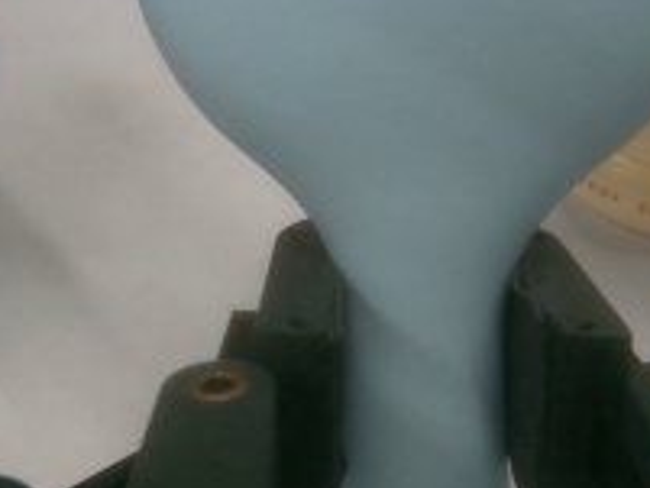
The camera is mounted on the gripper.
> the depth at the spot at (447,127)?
7.8 cm.
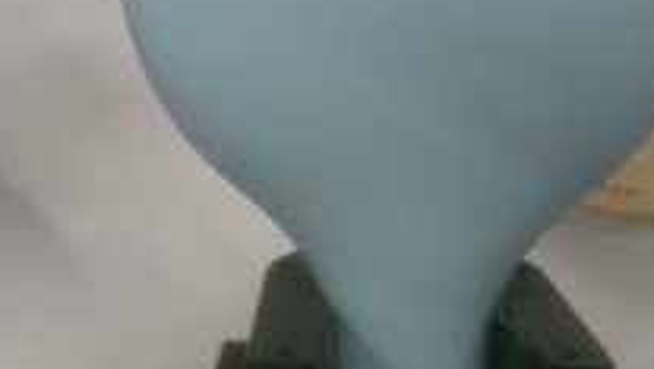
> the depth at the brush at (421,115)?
7.8 cm.
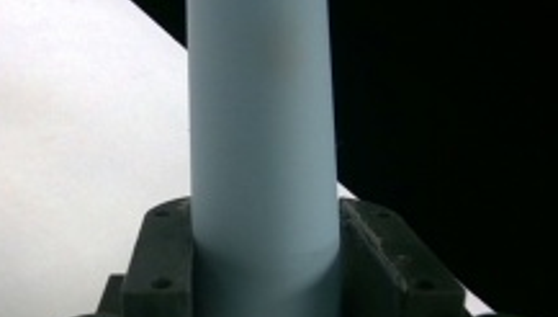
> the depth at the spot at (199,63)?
8.7 cm.
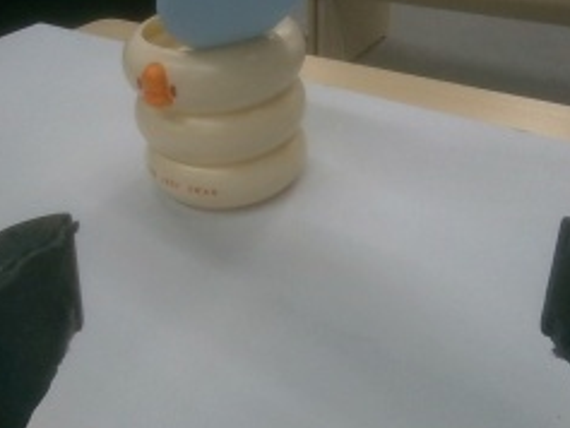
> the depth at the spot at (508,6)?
151.9 cm.
